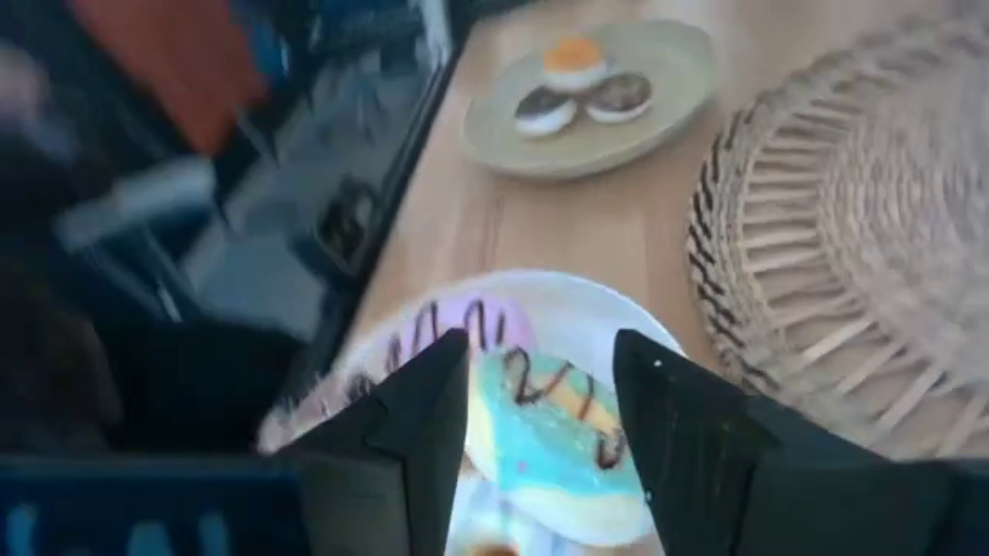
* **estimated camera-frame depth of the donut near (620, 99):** 357 mm
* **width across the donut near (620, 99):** 46 mm
